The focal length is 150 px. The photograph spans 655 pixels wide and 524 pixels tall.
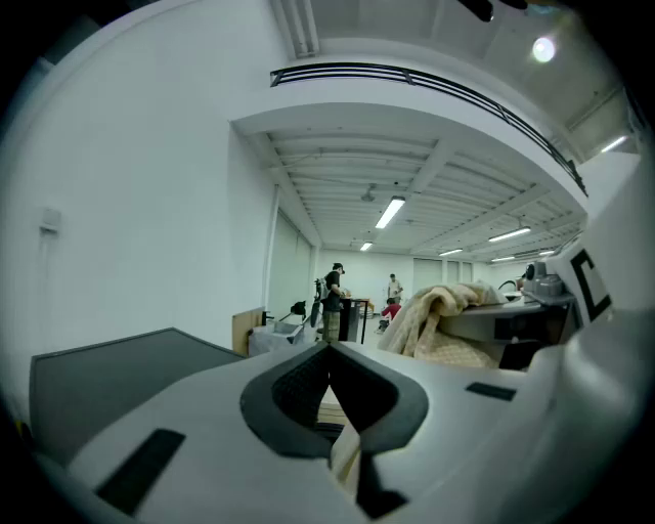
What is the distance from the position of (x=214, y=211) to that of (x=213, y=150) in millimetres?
492

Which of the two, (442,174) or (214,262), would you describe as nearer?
(214,262)

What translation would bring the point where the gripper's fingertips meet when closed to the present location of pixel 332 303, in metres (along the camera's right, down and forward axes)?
(0.099, 0.639, 2.499)

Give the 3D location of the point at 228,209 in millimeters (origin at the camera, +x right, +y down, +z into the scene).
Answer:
(-877, -489, 1225)

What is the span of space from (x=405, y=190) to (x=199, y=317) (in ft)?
10.04

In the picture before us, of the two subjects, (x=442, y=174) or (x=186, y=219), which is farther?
(x=442, y=174)

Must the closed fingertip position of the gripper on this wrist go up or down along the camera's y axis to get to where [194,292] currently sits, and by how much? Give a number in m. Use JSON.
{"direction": "down", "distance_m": 0.156}

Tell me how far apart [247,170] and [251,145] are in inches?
11.74

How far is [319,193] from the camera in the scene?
2773 millimetres

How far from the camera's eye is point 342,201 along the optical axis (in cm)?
300.6

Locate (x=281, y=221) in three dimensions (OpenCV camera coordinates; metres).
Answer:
(-0.868, -0.827, 2.943)

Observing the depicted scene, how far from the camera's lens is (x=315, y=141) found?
1.54 m

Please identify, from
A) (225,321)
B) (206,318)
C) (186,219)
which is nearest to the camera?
(186,219)

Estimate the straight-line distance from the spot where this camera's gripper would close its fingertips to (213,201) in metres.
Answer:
1.40

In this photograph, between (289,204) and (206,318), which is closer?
(206,318)

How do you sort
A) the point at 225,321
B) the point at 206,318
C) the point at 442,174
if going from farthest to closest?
the point at 442,174, the point at 225,321, the point at 206,318

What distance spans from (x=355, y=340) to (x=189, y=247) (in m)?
3.25

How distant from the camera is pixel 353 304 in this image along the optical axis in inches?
122.13

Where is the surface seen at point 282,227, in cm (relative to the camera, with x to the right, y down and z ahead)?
(-86.6, -72.1, 302.5)

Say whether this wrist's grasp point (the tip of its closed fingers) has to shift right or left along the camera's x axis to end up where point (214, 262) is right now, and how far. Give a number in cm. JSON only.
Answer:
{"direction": "left", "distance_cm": 92.3}

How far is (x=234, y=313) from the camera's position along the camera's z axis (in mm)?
1402

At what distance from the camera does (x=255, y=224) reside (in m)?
1.72

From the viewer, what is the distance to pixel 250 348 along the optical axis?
59.73 inches

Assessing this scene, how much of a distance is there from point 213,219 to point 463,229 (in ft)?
16.08

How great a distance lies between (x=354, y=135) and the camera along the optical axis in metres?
1.41

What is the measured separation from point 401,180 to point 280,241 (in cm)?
239.2

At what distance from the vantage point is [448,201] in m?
2.32
